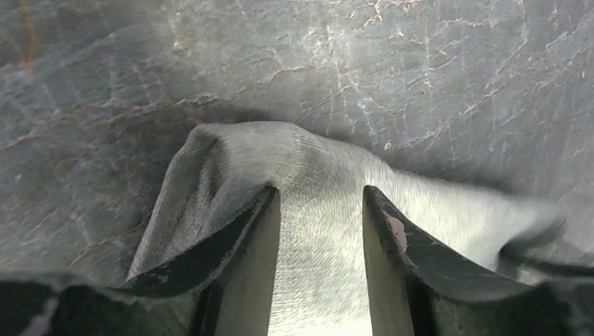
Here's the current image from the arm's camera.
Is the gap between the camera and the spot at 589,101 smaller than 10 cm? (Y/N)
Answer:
N
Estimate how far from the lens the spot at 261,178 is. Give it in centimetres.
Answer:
14.0
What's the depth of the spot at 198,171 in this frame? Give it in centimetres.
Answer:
13.6
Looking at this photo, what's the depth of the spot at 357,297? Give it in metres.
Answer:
0.191
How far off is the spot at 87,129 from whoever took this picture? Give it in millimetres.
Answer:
117
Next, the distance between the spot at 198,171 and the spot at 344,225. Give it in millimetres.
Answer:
64
